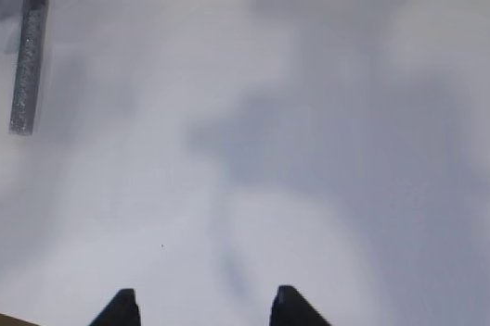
Before approaching the silver glitter glue tube at pixel <25, 94>, the arm must first move 12.9 cm to the left and 0.5 cm up.
Only counting the approach direction, the silver glitter glue tube at pixel <25, 94> is forward of the fingertip plane by 25.5 cm.
